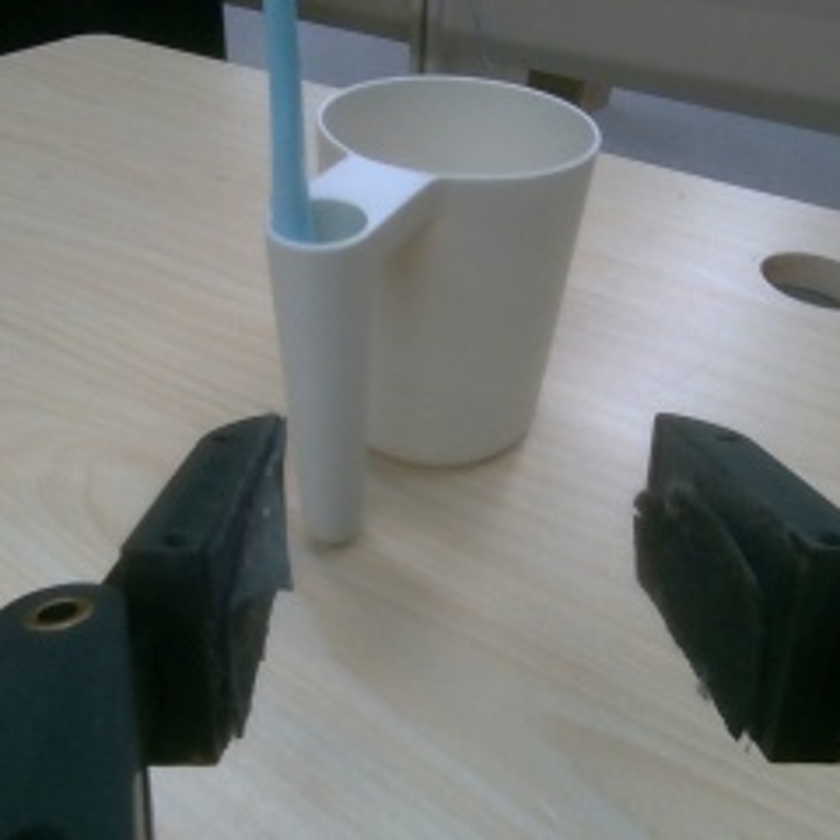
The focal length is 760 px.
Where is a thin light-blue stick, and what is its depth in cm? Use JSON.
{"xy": [281, 54], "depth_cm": 13.6}
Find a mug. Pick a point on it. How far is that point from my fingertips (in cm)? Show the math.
Where the fingertips would meet: at (458, 464), depth ~ 11.2 cm
Mug: at (418, 292), depth ~ 19.4 cm
Ahead = object depth - fingertip depth = 19.4 - 11.2 = 8.2 cm
Right of the fingertips ~ -0.4 cm
Down from the fingertips ~ -3.9 cm
Total distance = sqrt(ahead**2 + right**2 + down**2) = sqrt(8.2**2 + (-0.4)**2 + (-3.9)**2) = 9.1 cm
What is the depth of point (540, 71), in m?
1.425
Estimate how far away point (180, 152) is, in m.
0.414
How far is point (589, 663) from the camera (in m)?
0.192
